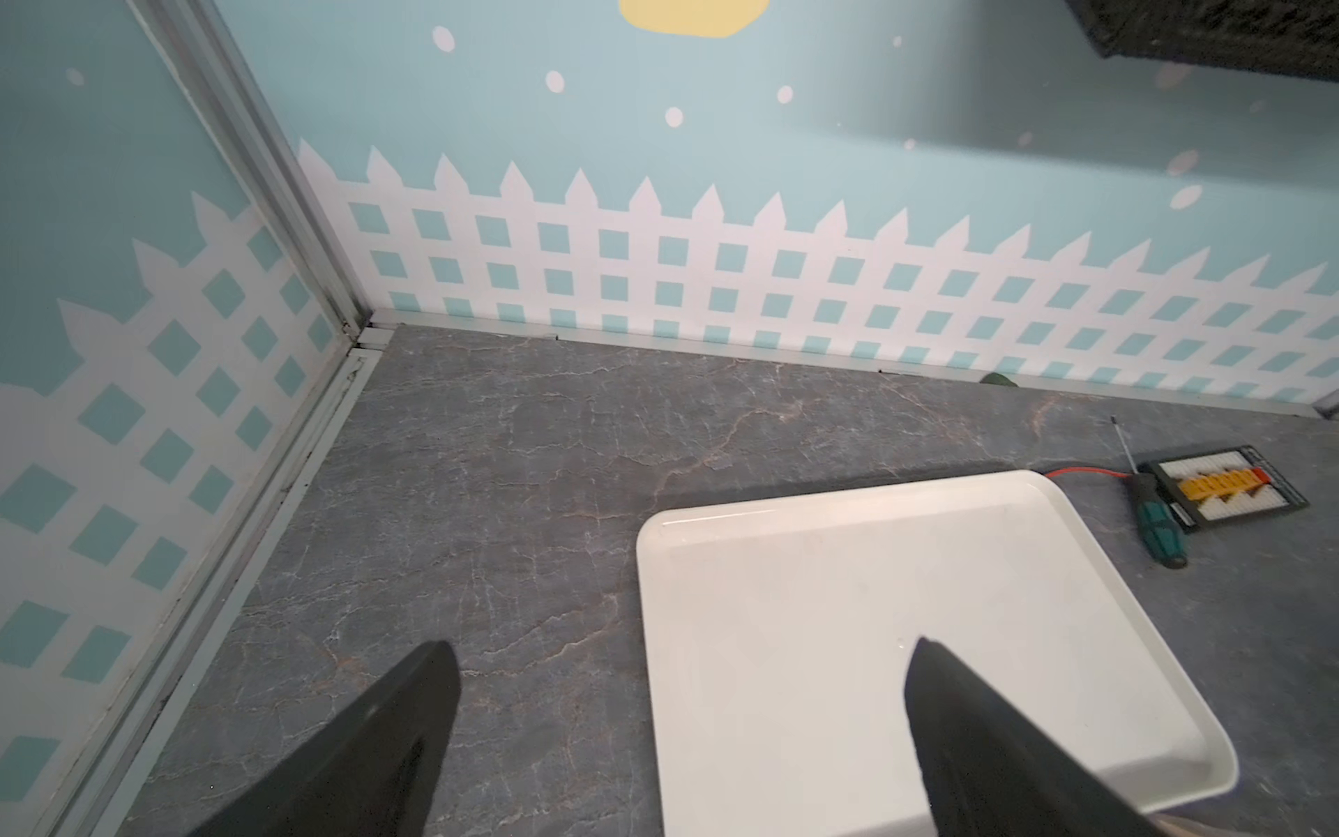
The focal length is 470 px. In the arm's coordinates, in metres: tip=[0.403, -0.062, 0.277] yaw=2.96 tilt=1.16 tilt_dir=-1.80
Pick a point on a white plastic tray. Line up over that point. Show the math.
White plastic tray: pixel (792, 591)
Going straight down, the gripper lands at: (631, 772)
Offset right in the picture ≈ 0.120 m
Offset up in the picture ≈ 0.110 m
Picture right, in the arm's axes = (cos(yaw), sin(yaw)) = (cos(2.96), sin(2.96)) = (-0.984, 0.181)
Picture up, in the arm's axes = (-sin(yaw), cos(yaw)) = (-0.181, -0.984)
Move = offset right × picture right + offset up × picture up = 0.120 × (-0.984, 0.181) + 0.110 × (-0.181, -0.984) = (-0.138, -0.087) m
New position = tip + move = (0.403, -0.062) + (-0.138, -0.087) = (0.265, -0.149) m
Length of the move = √((-0.138)² + (-0.087)²) = 0.163 m
Lined up before moving (within 0.02 m)? 0.163 ≥ 0.02, so no
